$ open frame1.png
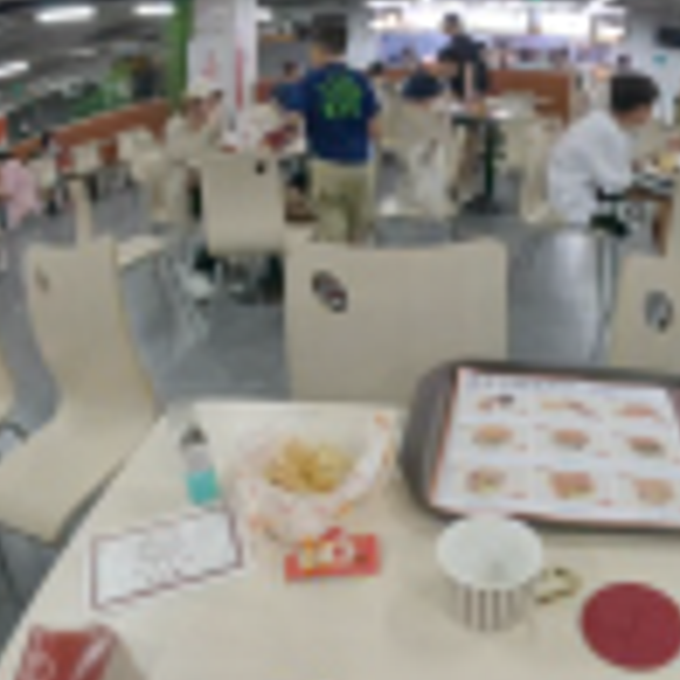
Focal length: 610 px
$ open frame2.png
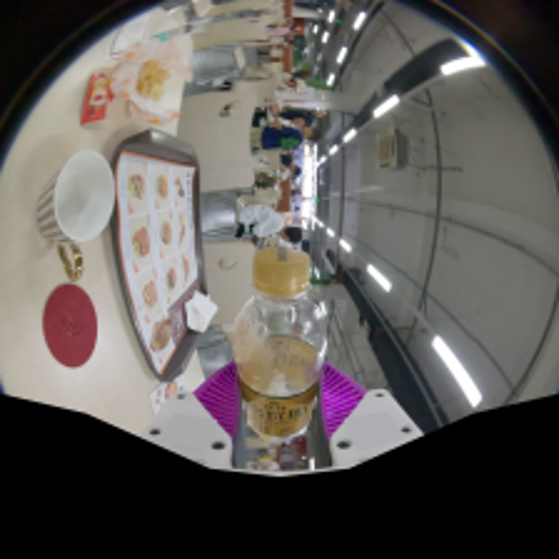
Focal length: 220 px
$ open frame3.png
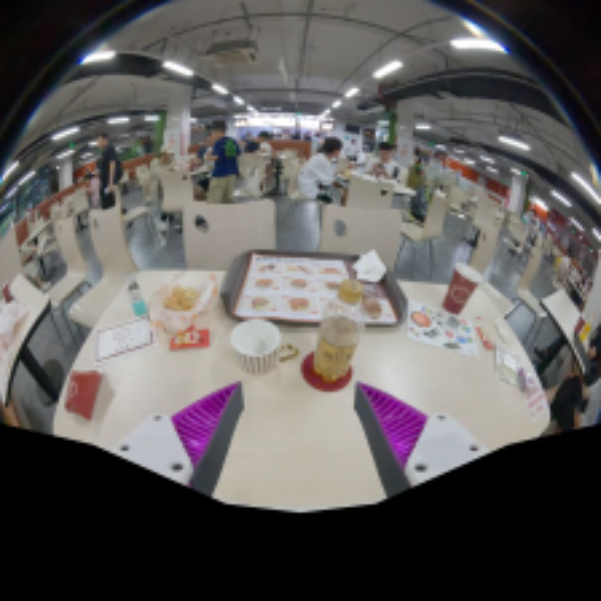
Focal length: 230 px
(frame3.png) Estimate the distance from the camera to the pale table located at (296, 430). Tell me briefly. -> About 0.307 m from the camera.
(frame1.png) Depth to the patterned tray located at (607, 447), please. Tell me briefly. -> Roughly 0.599 m.
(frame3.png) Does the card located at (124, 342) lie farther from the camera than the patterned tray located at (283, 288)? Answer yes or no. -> No
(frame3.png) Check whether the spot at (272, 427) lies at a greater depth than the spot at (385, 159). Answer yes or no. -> No
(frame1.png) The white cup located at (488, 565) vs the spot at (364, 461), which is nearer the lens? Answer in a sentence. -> I'd say the white cup located at (488, 565).
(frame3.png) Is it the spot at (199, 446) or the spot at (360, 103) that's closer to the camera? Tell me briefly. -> The spot at (199, 446).
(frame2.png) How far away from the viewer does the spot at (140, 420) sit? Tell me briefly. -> About 0.235 m from the camera.
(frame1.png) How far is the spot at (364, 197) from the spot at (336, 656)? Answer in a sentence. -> I get 2.674 m.
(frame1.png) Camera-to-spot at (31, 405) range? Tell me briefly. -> About 2.629 m from the camera.
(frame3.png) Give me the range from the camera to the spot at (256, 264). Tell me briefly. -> Depth: 0.647 m.
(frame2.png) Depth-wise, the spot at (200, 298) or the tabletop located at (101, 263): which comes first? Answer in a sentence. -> The closer one is the tabletop located at (101, 263).
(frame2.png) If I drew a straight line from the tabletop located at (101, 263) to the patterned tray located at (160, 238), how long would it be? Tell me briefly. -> Best guess: 0.148 m.
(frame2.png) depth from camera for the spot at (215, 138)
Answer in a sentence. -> It's about 0.533 m away.
